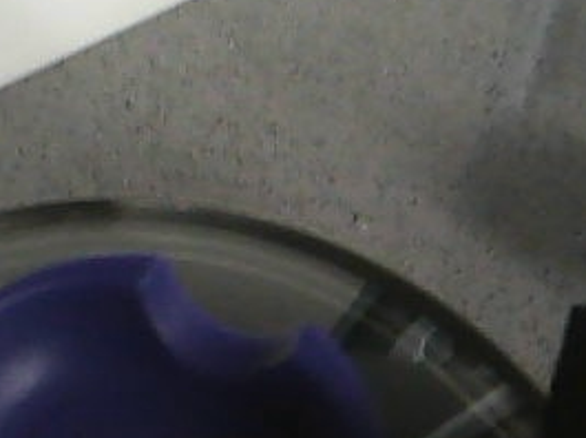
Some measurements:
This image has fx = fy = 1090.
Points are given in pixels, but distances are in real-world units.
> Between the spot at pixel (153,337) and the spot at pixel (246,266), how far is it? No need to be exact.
7 centimeters
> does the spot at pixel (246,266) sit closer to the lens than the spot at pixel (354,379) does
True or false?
False
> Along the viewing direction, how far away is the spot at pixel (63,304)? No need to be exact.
Looks like 16 centimeters.
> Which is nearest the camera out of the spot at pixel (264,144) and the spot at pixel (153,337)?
The spot at pixel (153,337) is the nearer one.
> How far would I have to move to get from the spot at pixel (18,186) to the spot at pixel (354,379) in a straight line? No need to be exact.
Estimated: 29 centimeters.
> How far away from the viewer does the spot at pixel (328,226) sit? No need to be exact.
It's 43 centimeters away.
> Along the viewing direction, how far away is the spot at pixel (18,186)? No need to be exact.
The camera is 42 centimeters from the spot at pixel (18,186).
